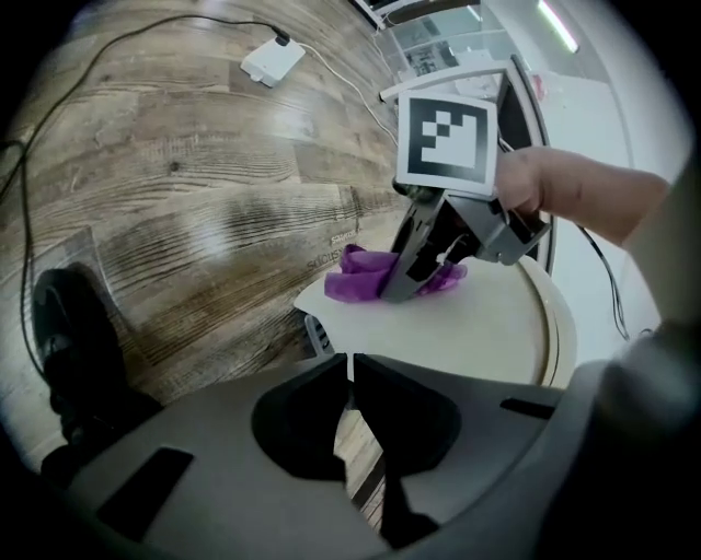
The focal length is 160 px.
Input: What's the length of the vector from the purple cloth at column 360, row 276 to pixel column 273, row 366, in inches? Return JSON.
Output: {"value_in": 9.7}
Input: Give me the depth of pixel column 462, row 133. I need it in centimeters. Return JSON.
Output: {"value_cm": 7.2}
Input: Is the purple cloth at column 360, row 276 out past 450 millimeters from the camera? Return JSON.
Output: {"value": false}
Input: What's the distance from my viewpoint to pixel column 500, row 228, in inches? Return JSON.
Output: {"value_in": 3.7}
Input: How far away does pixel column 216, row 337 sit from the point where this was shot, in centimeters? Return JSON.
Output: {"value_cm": 19.9}
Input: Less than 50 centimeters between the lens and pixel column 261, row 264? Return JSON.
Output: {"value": true}
